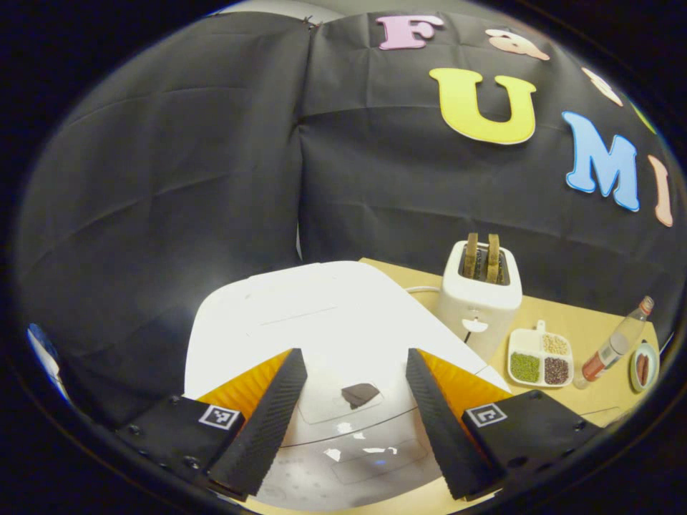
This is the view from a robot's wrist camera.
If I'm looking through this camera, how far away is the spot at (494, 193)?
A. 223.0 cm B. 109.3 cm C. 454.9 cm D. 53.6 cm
D. 53.6 cm
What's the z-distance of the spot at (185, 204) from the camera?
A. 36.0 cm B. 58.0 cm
B. 58.0 cm
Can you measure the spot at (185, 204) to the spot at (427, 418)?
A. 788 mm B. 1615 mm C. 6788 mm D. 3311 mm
A. 788 mm
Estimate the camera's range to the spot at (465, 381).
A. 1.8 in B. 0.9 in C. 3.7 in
C. 3.7 in
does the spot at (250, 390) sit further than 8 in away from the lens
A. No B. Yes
A. No
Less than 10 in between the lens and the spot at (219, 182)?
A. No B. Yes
A. No
